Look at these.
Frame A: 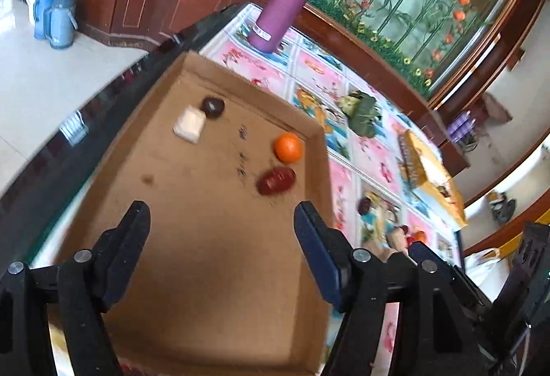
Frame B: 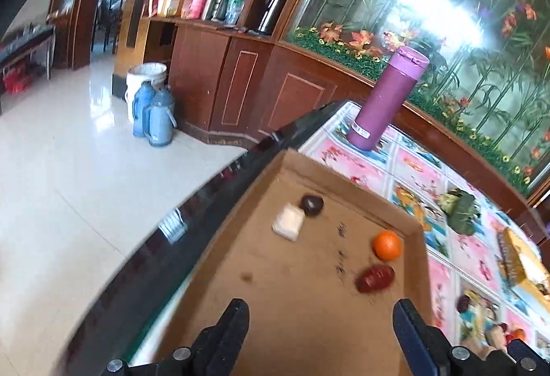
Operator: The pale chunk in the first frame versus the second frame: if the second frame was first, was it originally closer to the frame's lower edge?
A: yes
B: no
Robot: A
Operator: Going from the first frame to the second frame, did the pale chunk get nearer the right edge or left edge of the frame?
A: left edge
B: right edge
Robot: B
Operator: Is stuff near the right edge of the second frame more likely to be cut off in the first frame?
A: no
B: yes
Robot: A
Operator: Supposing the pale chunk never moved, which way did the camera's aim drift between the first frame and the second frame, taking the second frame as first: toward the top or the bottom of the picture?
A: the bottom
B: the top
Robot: A
